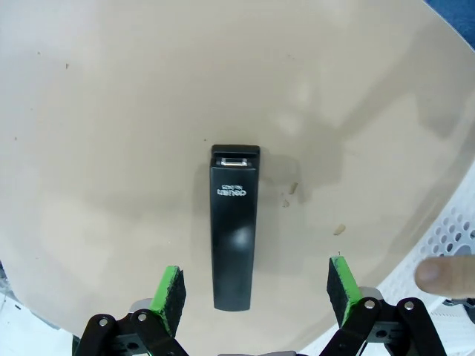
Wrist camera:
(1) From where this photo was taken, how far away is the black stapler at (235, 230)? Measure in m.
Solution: 0.163 m
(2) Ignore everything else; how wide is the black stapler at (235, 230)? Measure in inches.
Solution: 1.1 in
